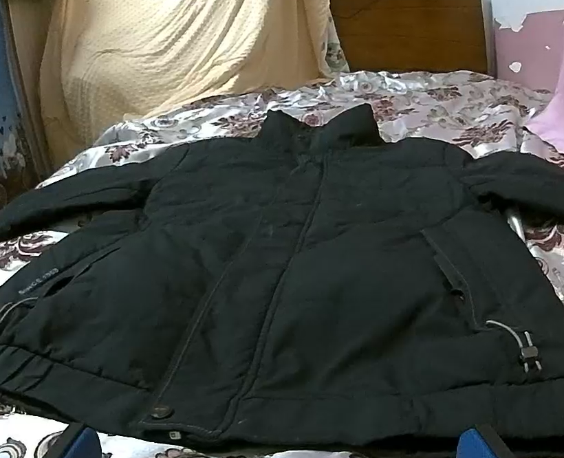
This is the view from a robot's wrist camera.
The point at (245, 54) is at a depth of 1438 millimeters.
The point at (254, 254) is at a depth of 393 millimeters.
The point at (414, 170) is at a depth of 573 millimeters.
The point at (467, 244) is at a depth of 346 millimeters.
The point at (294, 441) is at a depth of 194 millimeters.
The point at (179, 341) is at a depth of 288 millimeters.
